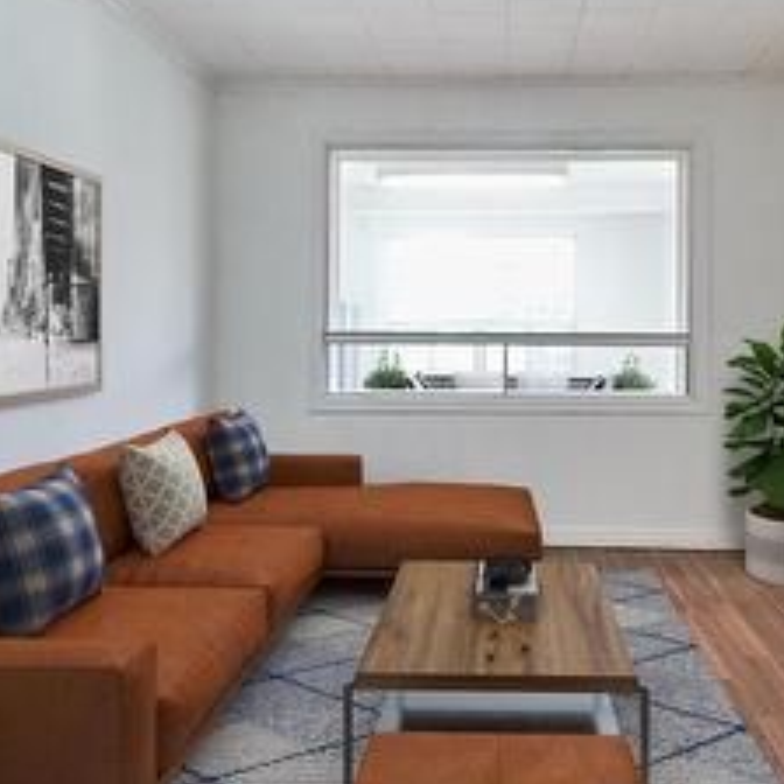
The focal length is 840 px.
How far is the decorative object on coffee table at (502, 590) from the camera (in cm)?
278.9
